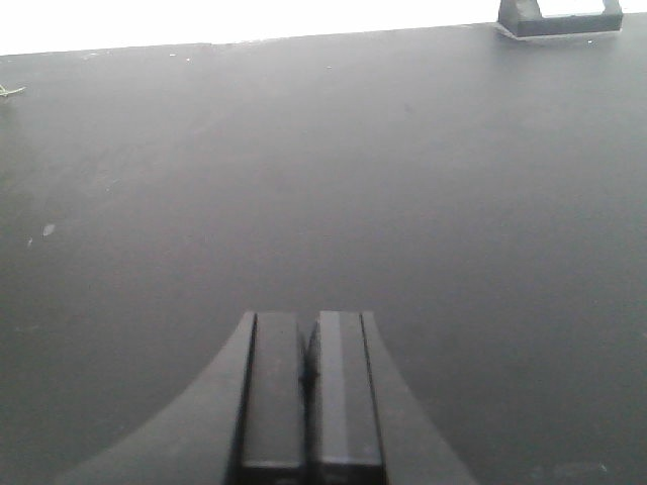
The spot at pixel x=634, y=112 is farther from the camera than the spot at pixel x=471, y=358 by twenty-three centimetres.
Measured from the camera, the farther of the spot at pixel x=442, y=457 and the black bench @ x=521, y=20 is the black bench @ x=521, y=20.
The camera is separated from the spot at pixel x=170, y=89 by sixty-five centimetres.
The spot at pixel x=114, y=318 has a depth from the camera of thirty-one centimetres.
